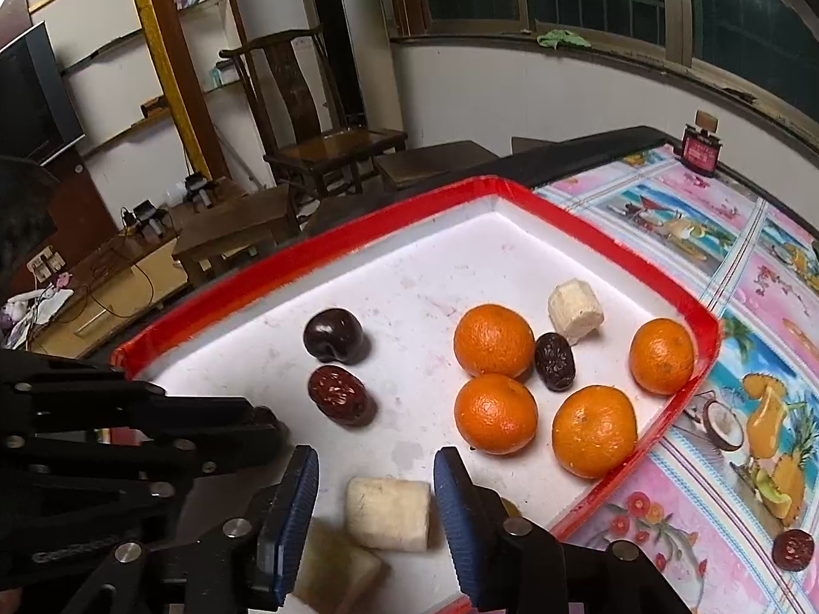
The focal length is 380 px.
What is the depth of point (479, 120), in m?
1.37
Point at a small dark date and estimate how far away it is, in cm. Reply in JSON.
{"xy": [337, 393], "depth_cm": 15.8}
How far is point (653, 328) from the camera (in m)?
0.14
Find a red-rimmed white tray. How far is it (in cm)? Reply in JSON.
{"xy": [409, 266], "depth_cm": 23.7}
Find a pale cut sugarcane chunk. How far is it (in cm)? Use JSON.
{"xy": [388, 514], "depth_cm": 11.9}
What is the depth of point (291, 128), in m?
1.31
